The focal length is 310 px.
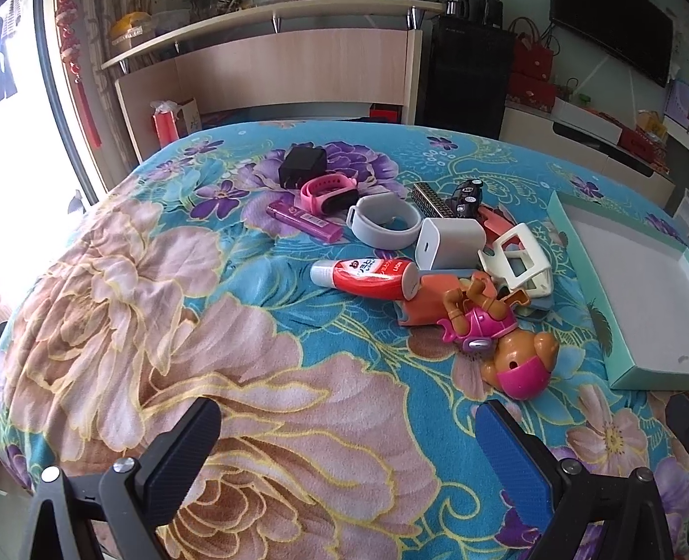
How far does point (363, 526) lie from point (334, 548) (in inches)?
0.74

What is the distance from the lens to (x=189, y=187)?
0.33 m

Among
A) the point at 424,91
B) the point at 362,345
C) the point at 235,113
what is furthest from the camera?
the point at 235,113

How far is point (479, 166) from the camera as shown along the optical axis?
359 mm

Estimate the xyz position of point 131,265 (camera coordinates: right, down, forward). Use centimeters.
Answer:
(-19.7, -1.9, 23.5)

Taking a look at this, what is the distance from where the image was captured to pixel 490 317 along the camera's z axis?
6.08 inches

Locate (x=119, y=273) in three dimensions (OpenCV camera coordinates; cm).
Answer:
(-20.7, -1.1, 22.7)

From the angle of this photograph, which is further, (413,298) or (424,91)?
(424,91)

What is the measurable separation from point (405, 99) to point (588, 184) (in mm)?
1082

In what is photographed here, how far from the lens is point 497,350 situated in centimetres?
15.5

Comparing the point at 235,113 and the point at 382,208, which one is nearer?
the point at 382,208

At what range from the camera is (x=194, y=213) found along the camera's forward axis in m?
0.29

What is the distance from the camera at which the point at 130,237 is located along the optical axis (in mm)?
259

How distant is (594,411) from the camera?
0.455ft

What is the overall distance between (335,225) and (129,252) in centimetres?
20.3

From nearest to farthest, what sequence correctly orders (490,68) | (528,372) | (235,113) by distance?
(528,372), (490,68), (235,113)

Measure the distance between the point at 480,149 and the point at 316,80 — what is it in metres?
1.22

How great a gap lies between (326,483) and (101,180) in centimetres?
161.8

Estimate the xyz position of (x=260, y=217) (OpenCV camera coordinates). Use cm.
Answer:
(-7.8, -5.9, 27.7)

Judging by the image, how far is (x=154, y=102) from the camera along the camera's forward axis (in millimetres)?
1060

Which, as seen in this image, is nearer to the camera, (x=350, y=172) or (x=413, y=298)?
(x=413, y=298)

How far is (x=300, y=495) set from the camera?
12.2 centimetres

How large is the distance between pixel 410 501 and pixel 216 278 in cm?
19.9
